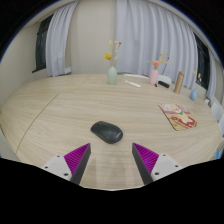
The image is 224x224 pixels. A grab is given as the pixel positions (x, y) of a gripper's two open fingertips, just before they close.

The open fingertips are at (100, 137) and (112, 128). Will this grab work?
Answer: No

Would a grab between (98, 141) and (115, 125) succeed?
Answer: Yes

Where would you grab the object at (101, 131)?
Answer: [[93, 139], [108, 122]]

